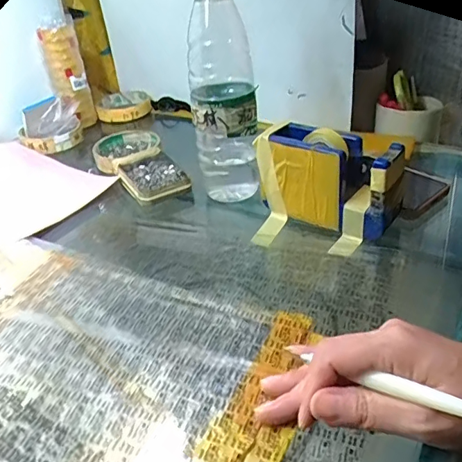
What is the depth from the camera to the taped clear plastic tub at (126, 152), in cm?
63.6
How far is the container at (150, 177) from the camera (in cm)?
56.9
